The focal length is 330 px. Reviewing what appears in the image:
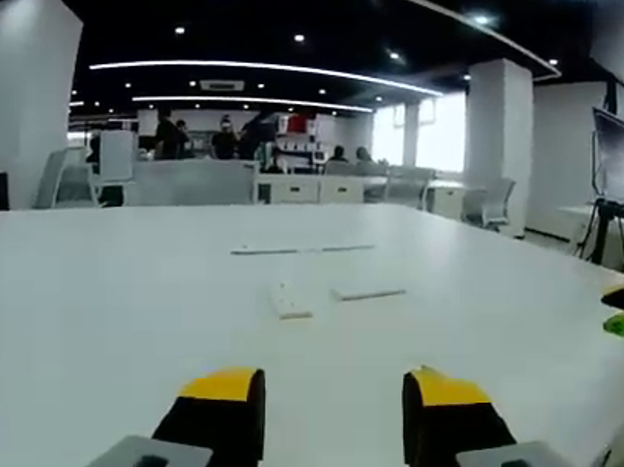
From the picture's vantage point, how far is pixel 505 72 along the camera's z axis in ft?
11.244

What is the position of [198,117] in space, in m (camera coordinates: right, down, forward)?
(-2.075, -2.080, 5.364)

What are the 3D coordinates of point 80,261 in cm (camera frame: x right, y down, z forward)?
(-41.1, 5.4, 46.8)

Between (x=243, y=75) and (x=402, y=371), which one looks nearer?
(x=402, y=371)

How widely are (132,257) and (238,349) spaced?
34.0 centimetres

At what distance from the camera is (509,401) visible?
7.93 inches

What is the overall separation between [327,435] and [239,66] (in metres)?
5.480

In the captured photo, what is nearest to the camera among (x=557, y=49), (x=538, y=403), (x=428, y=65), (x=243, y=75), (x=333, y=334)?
(x=538, y=403)

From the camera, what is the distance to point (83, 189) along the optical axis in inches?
77.26

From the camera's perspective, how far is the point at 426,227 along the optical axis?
0.897m

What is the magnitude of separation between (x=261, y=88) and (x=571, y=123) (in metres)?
5.316

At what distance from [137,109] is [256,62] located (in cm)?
247.3

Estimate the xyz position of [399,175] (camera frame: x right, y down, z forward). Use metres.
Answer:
(0.777, -0.515, 2.786)

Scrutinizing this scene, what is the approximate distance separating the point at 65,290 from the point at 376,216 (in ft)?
2.919

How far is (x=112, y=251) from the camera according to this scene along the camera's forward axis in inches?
20.95

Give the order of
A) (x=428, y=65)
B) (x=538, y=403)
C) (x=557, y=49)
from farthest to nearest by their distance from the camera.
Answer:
1. (x=428, y=65)
2. (x=557, y=49)
3. (x=538, y=403)

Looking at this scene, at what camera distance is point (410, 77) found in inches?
201.98

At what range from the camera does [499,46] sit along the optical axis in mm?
3336

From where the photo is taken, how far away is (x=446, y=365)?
26.4 centimetres

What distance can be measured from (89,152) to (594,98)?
6.308 metres

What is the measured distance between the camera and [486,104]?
3836 millimetres

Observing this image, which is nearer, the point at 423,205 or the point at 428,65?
the point at 423,205
